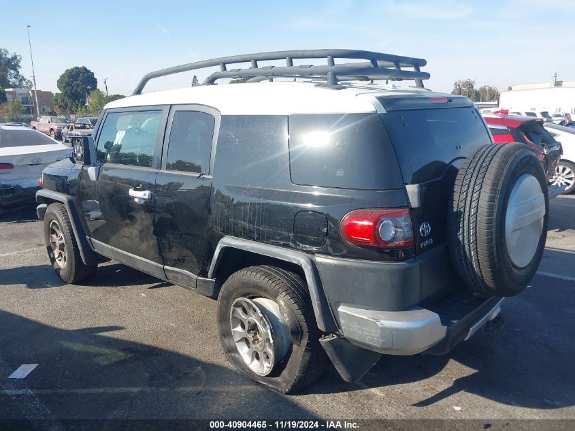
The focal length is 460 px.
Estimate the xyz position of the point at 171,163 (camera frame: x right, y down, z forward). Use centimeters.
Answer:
(-90, -40, 363)

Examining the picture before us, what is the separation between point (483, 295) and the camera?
2.96 metres

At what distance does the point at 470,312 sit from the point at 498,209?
26.0 inches

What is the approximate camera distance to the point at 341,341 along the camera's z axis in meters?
2.72

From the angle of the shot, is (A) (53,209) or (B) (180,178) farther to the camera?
(A) (53,209)

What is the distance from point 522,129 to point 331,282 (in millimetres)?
6287

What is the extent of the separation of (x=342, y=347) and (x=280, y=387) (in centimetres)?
63

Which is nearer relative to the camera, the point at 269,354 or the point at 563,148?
the point at 269,354

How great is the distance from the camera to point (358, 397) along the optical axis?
3072mm

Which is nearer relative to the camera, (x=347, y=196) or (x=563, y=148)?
(x=347, y=196)

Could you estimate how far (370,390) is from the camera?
316cm

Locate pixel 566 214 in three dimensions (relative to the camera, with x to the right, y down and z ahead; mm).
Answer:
(4869, -12, 8109)

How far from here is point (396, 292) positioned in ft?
8.23

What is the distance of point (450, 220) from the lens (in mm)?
2699

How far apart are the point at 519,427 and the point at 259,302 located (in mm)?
1719

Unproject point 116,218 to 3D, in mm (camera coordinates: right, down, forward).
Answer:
(-1528, 24, 4156)

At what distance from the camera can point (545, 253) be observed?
5.98 metres

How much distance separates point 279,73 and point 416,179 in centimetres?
149

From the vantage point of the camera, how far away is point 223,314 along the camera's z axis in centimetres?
332

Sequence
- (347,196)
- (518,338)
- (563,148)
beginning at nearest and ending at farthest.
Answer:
(347,196)
(518,338)
(563,148)

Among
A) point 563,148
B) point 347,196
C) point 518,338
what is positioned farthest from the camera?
point 563,148

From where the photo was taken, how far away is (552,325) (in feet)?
13.2

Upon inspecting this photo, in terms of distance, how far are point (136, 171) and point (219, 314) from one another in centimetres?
148
